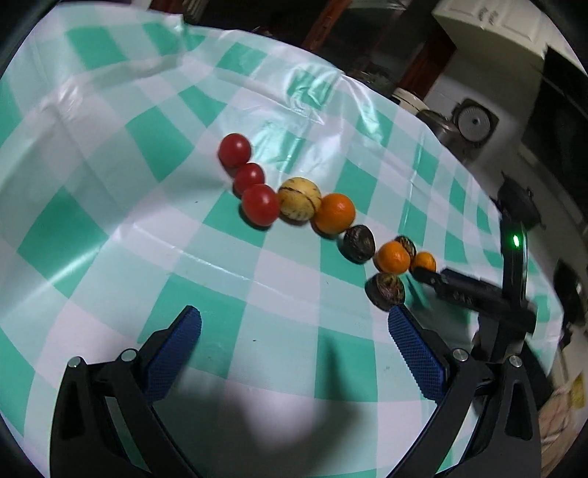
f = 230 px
Query: Of point x=412, y=150 and point x=294, y=288, which one is farther from the camera?
Result: It would be point x=412, y=150.
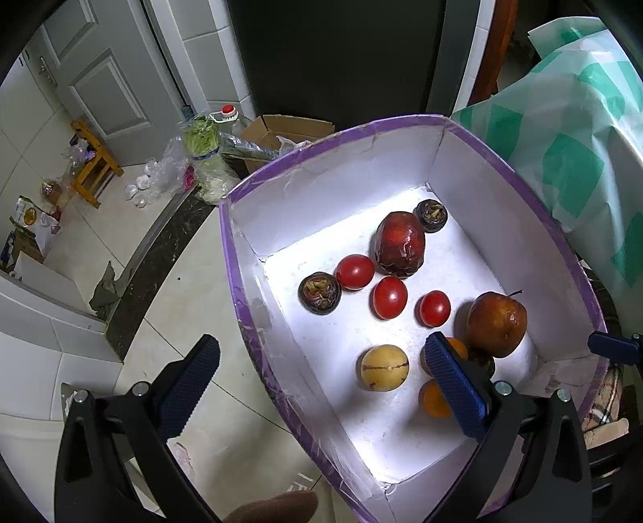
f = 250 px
Query: Of point x=408, y=203 and point x=406, y=472, which one is farther from the camera?
Result: It would be point x=408, y=203.
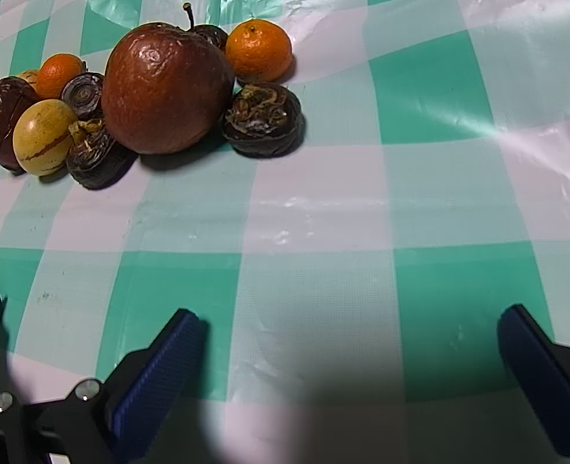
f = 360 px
Query: Of point x=362, y=189 and point x=270, y=456, which one is farther from the camera?
Result: It would be point x=362, y=189.
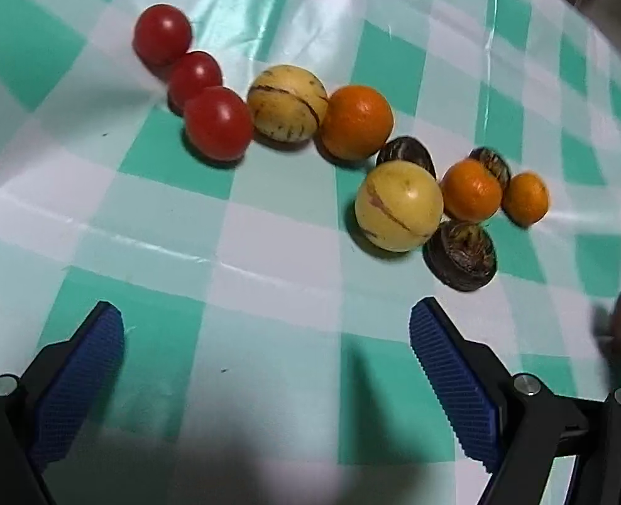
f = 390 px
Query: Of point x=379, y=145 and point x=110, y=288, which one is farther from the camera?
Result: It would be point x=379, y=145.
